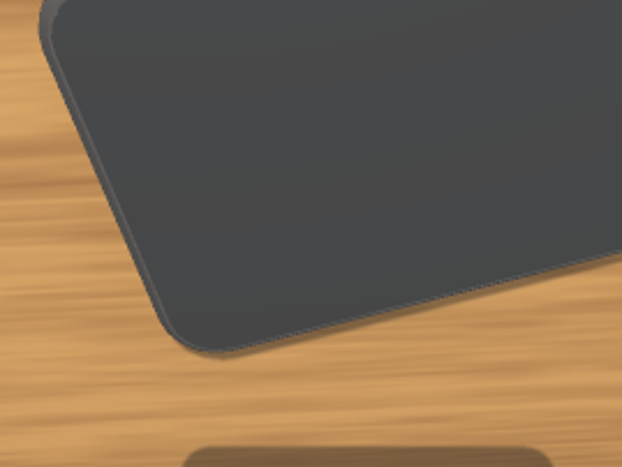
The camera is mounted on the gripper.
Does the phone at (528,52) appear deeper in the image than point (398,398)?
No
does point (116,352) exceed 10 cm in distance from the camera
Yes
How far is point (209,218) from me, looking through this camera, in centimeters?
19.6 cm
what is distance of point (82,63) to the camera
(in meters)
0.180 m
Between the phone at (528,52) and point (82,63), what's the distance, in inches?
2.5 in
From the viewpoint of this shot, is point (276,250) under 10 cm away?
No
